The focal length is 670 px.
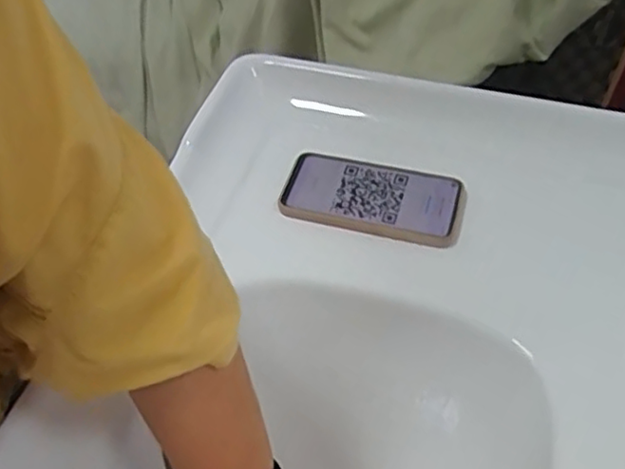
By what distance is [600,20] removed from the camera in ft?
2.500

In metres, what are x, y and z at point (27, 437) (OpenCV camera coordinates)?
(-0.197, 0.140, 0.460)

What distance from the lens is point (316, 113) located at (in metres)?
0.637

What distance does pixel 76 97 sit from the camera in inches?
11.14

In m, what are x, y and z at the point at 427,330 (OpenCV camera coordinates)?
(0.090, 0.075, 0.517)

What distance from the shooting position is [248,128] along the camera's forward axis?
26.83 inches

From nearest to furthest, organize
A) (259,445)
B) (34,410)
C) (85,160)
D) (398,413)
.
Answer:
(85,160)
(259,445)
(34,410)
(398,413)

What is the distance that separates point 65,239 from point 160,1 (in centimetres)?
107.5

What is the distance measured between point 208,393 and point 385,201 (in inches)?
10.89

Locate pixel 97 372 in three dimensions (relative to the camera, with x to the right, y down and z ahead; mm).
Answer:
(-113, 72, 349)

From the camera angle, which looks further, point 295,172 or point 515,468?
point 295,172

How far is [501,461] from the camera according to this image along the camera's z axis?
0.482m

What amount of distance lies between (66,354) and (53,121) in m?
0.131

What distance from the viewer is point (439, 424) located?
0.503m

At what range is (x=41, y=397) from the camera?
1.530ft

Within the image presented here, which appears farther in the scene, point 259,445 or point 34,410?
point 34,410

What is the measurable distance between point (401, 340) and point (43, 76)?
34.1cm

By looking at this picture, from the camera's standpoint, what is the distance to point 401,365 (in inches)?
20.39

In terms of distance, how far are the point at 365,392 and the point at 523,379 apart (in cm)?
12.0

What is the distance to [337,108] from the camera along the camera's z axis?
641mm

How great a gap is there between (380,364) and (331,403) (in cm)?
5.1

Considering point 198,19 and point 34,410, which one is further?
point 198,19

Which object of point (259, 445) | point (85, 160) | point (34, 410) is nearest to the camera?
point (85, 160)
